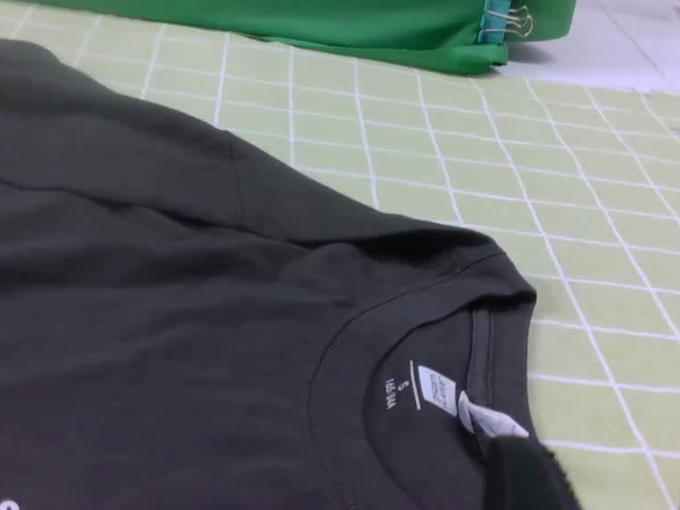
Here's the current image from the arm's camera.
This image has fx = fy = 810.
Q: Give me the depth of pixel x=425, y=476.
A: about 29.6cm
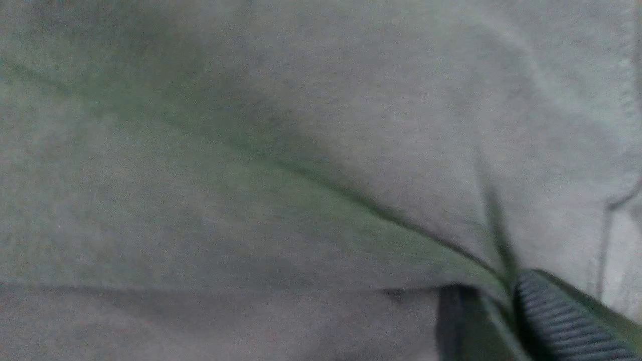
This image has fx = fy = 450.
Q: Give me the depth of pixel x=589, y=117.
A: about 12.9cm
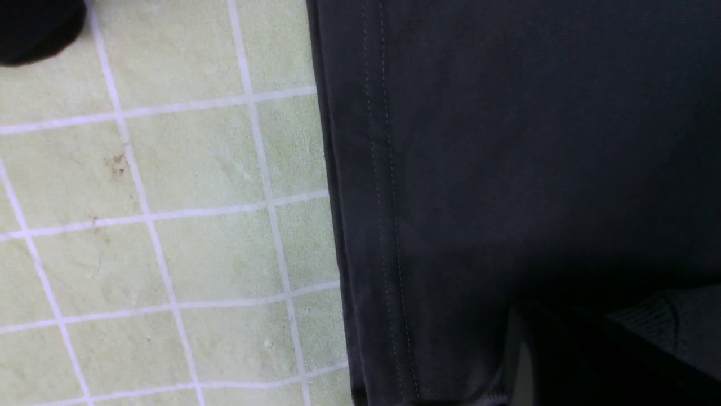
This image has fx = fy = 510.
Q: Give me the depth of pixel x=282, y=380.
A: about 22.0cm
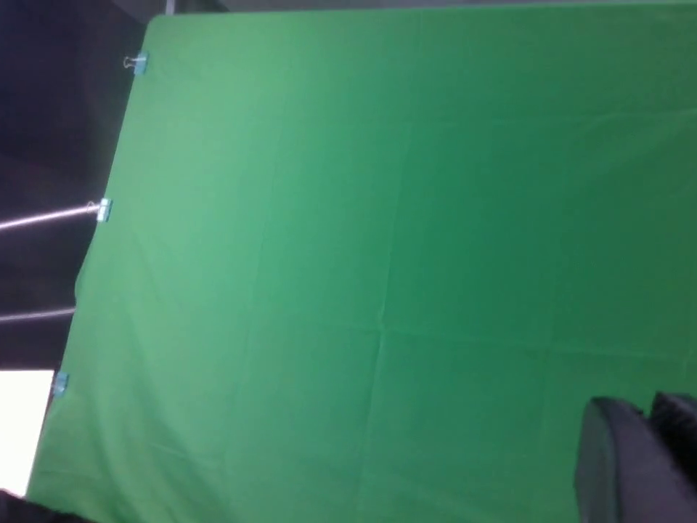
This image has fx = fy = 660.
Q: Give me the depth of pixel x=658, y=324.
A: about 56.2cm
